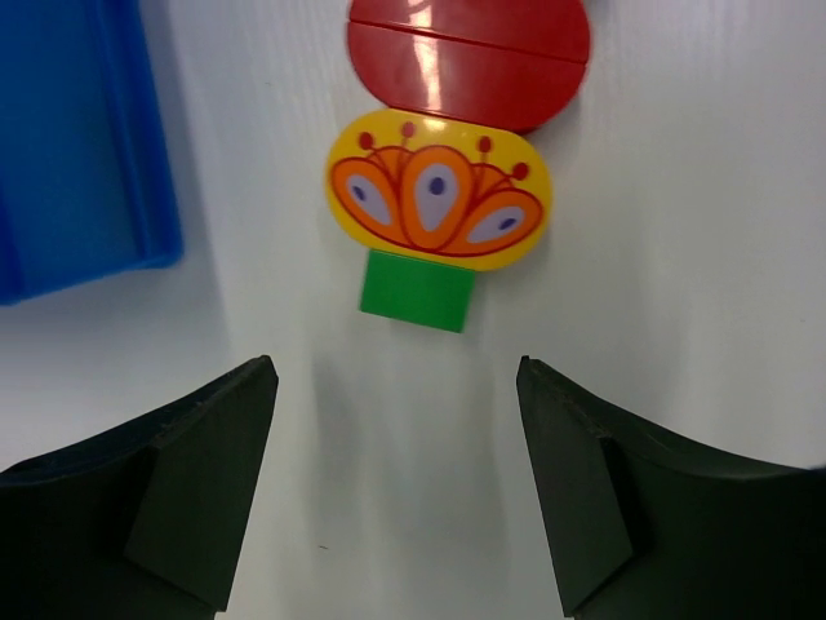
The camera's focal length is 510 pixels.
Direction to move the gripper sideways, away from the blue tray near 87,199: right.
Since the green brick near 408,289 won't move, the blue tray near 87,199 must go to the right in the image to meet it.
